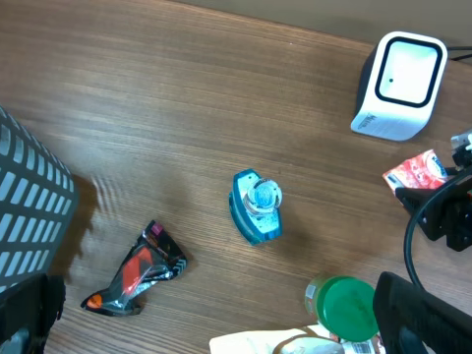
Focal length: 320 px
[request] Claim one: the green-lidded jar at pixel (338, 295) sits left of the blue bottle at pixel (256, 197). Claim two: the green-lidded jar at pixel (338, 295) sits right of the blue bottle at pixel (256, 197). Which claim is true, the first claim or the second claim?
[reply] the second claim
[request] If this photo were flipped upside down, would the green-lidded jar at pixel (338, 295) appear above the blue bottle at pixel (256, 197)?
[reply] yes
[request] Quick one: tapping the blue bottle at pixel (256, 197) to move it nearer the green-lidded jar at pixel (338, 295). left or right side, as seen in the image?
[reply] left
